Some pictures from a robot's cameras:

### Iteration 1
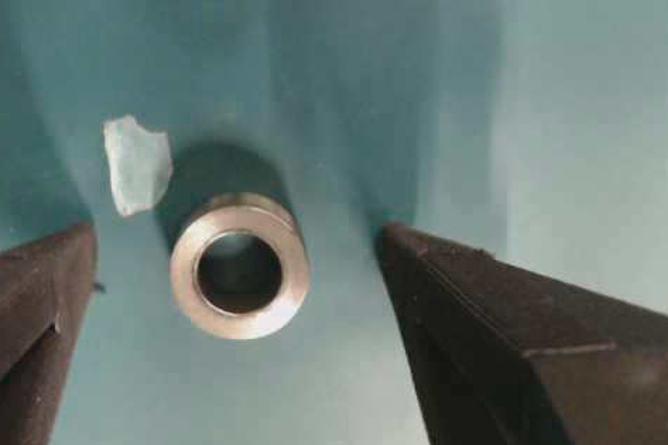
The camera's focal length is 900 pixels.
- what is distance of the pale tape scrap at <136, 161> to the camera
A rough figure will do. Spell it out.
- Seventeen centimetres

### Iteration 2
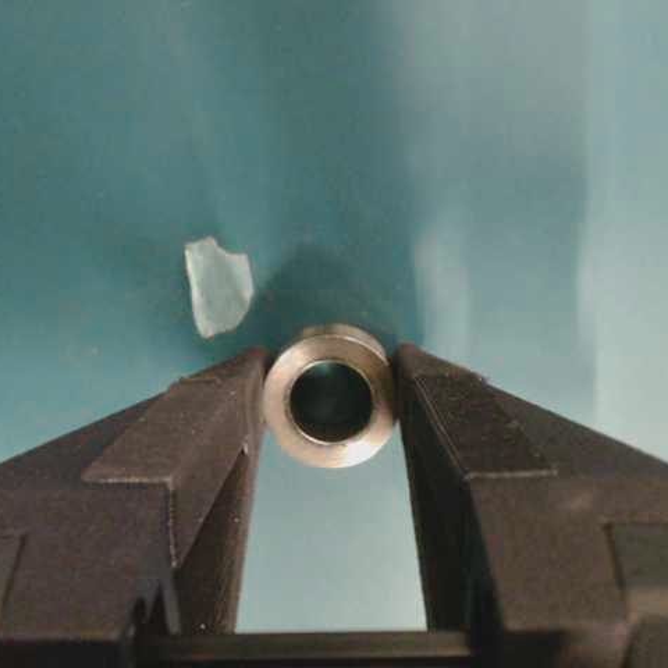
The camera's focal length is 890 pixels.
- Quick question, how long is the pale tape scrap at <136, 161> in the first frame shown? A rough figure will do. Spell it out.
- Two centimetres
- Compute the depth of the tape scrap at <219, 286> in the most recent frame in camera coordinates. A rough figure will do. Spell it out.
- Seventeen centimetres
